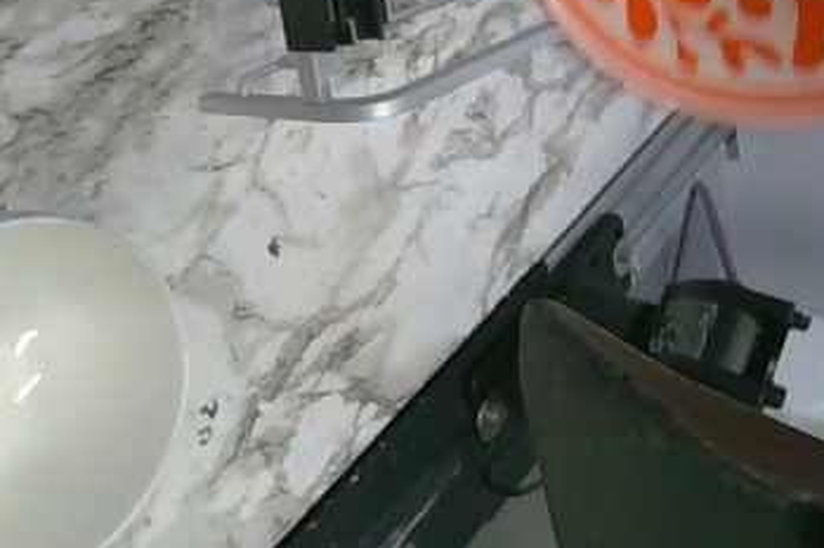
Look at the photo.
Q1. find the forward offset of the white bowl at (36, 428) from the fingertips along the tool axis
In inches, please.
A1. 3.0 in.

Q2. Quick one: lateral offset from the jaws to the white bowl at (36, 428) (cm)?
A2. Left: 8.9 cm.

